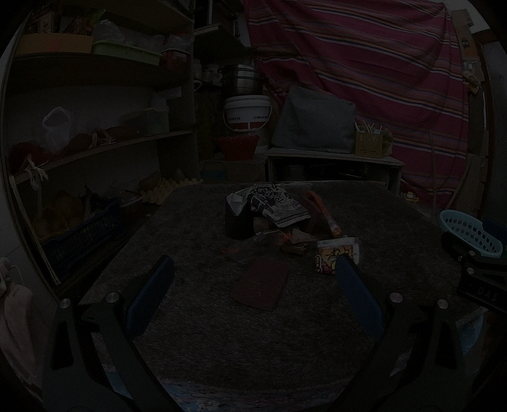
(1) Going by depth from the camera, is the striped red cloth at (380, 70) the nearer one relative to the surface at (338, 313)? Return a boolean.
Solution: False
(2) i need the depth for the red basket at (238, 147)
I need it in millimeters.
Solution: 976
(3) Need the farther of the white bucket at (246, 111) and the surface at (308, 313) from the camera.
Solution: white bucket at (246, 111)
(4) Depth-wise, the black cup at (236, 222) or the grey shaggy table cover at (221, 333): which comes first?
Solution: grey shaggy table cover
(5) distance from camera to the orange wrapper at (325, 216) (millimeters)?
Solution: 329
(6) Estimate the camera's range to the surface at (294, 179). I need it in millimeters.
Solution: 1124
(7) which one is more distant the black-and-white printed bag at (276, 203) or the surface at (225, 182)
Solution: surface at (225, 182)
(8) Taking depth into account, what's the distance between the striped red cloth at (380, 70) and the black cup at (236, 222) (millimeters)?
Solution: 1454
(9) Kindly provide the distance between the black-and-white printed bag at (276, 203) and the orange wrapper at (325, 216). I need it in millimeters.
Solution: 93
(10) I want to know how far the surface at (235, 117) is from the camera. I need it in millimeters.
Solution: 1122
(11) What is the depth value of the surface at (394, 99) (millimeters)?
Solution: 979
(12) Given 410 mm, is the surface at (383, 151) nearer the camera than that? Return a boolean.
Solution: False
